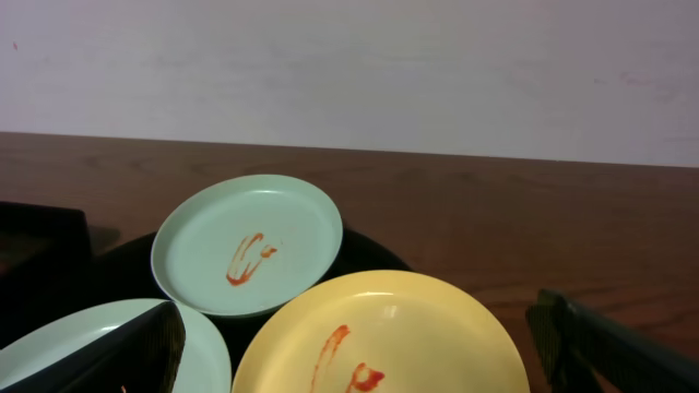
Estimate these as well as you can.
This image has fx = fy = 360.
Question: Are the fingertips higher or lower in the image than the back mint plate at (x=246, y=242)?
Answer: lower

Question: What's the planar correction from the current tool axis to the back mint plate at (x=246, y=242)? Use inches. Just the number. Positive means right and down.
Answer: (-4.1, 4.9)

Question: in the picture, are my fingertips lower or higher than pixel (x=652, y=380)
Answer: higher

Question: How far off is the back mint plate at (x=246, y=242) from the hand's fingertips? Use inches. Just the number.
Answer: 11.3

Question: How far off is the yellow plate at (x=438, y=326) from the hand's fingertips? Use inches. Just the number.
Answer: 8.0

